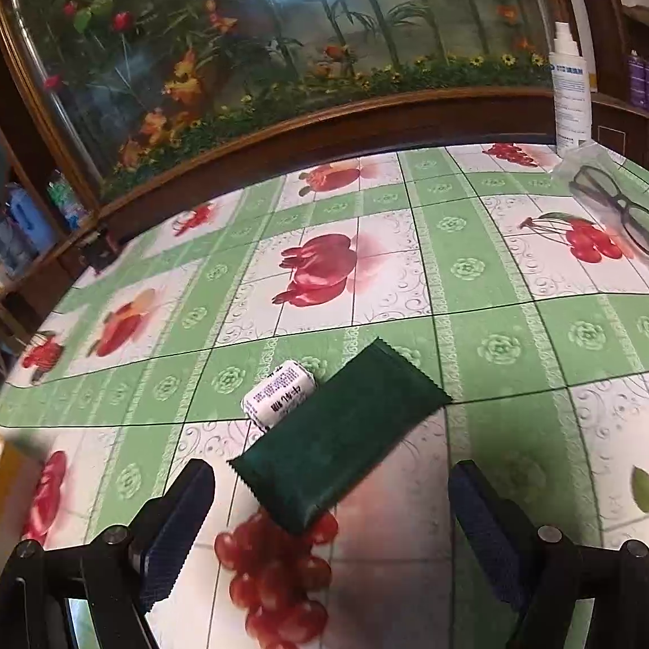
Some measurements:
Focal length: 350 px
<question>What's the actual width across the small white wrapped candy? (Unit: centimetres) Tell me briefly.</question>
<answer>The small white wrapped candy: about 1.9 cm.</answer>
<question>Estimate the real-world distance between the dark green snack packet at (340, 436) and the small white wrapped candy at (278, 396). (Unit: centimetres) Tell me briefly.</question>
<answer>Roughly 3.3 cm.</answer>
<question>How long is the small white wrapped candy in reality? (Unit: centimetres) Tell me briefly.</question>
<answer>Around 3.4 cm, longest side.</answer>
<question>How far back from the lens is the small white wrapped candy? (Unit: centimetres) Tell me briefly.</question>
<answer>15.3 cm.</answer>
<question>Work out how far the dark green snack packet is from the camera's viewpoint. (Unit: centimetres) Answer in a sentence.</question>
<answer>I'd say 14.4 cm.</answer>
